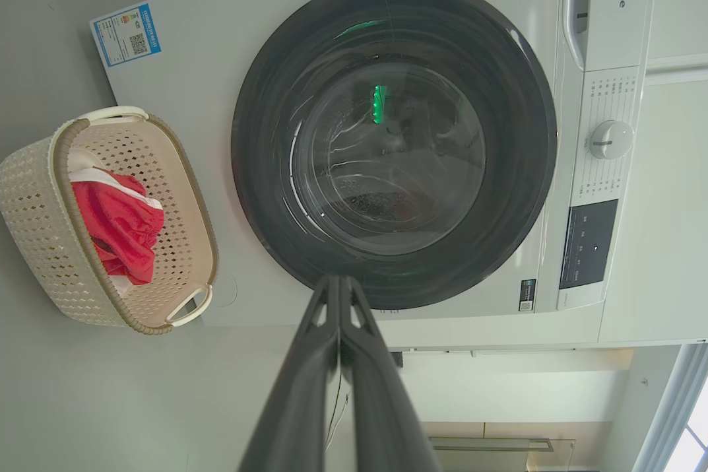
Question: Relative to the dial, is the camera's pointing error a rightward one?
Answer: no

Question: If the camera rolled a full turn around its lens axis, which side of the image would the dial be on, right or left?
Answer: right

